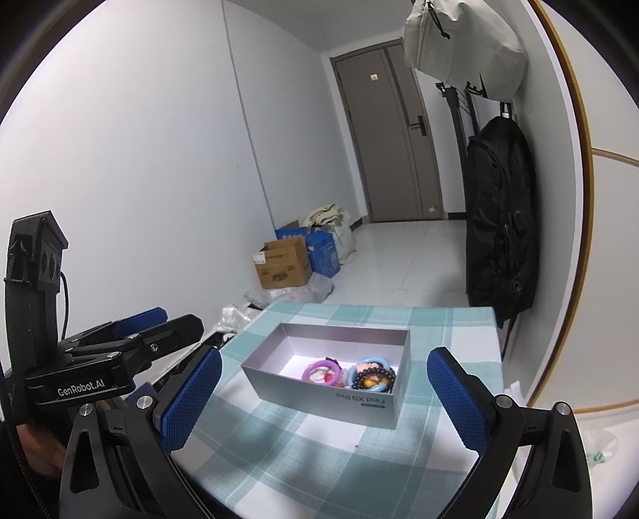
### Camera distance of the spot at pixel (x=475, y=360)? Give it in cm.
25.4

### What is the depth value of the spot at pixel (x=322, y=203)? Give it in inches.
78.3

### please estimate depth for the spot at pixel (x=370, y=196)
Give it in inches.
100.5

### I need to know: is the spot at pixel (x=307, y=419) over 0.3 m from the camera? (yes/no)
no

